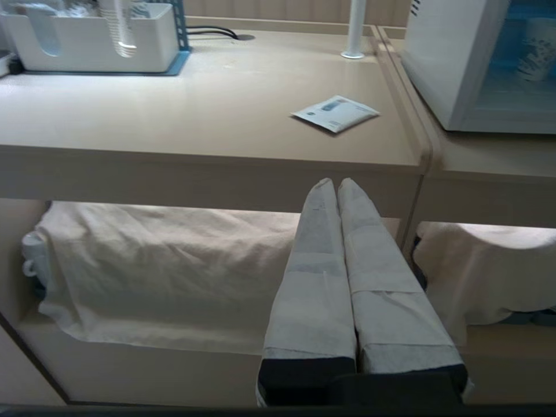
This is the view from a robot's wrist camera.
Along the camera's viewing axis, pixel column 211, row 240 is 85.9cm out.
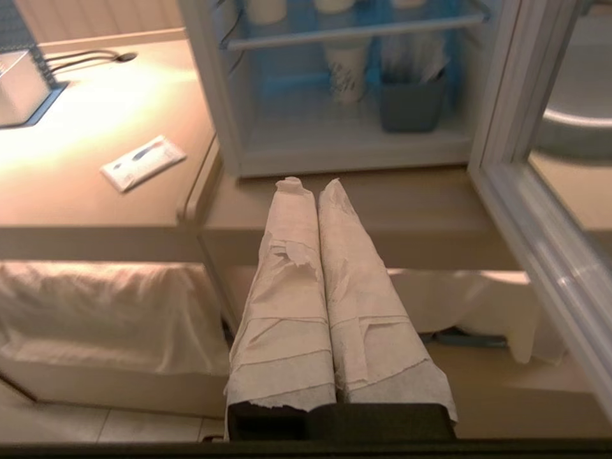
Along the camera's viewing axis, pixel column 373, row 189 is 60.1cm out.
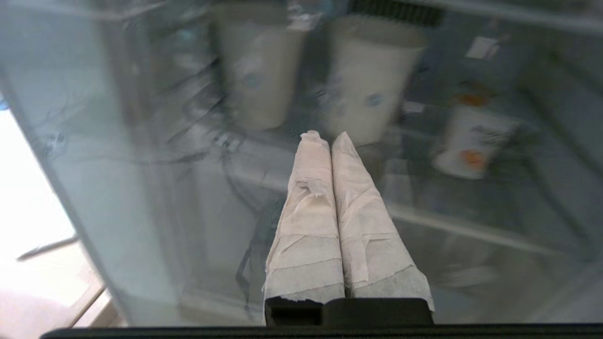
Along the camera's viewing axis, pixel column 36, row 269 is 34.5cm out.
